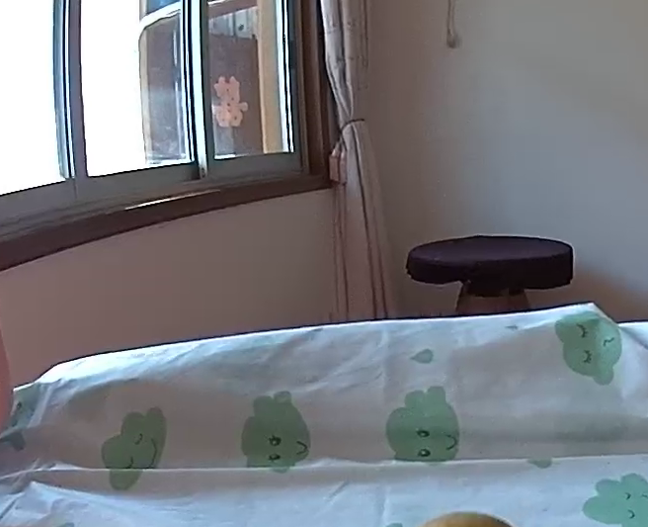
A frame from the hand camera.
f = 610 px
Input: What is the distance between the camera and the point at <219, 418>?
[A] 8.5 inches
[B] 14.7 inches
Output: [B]
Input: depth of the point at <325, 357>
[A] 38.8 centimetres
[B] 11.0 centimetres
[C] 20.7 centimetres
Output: [A]
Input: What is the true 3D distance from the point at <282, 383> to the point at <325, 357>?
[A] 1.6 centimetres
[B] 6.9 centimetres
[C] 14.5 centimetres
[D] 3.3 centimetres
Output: [D]
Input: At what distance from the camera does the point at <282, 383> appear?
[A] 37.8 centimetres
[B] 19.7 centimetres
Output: [A]
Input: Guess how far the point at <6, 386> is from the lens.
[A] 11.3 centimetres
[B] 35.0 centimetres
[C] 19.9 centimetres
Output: [B]
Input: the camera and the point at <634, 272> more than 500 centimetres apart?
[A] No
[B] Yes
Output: [A]
